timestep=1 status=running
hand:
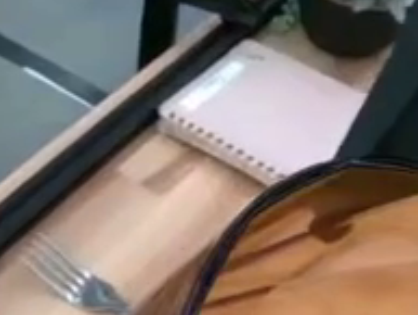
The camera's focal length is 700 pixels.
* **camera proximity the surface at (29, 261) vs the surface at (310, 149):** the surface at (29, 261)
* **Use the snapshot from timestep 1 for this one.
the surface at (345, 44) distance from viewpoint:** 62.2 cm
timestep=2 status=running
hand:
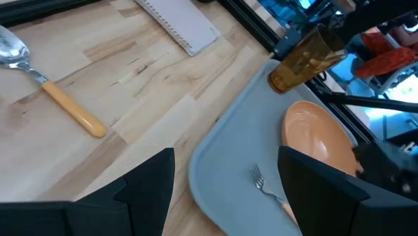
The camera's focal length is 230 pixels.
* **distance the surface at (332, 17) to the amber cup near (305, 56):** 12.0 cm
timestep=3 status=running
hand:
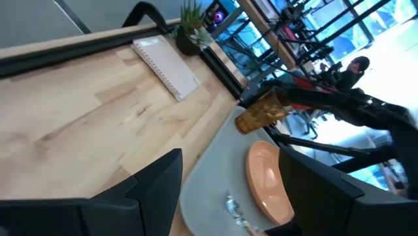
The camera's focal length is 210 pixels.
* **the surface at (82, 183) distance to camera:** 30.1 cm
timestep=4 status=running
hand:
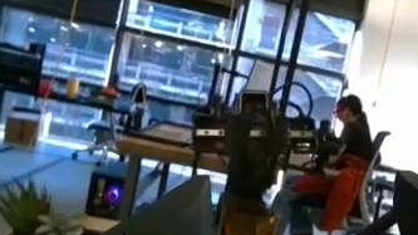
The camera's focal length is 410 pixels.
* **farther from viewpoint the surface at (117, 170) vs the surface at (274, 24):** the surface at (274, 24)
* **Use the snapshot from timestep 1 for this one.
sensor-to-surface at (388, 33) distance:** 61.6 cm
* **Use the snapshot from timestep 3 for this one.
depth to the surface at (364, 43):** 418.4 cm
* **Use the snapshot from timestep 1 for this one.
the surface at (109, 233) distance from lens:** 46.6 cm
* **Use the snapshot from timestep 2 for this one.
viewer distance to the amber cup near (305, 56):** 48.3 cm
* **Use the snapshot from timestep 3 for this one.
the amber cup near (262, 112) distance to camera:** 61.6 cm
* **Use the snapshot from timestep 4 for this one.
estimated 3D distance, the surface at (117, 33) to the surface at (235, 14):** 149.1 cm
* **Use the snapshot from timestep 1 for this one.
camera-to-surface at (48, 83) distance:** 202.8 cm
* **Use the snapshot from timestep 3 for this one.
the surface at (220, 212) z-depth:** 45.2 cm
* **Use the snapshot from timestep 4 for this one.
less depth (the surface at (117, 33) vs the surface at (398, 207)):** the surface at (398, 207)
